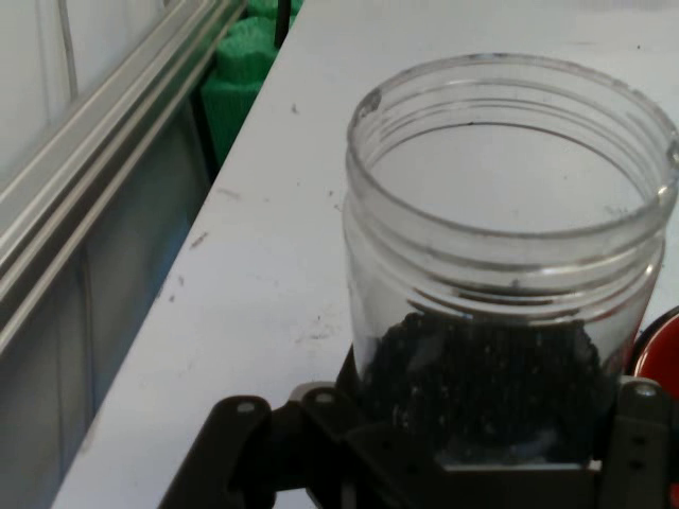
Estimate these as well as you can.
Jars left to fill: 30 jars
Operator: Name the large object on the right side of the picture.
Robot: An open clear plastic jar
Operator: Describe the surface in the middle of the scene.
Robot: A white tabletop with dark marks
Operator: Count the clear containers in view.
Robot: One
Operator: Compute the depth of the surface at 268,150 in camera coordinates. A rough figure will do.
Robot: 514 mm.
Operator: Tell me the distance from the viewpoint to the surface at 222,354. A rough figure will do.
Robot: 357 mm.
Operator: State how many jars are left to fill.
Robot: There are 30 jars left to fill.
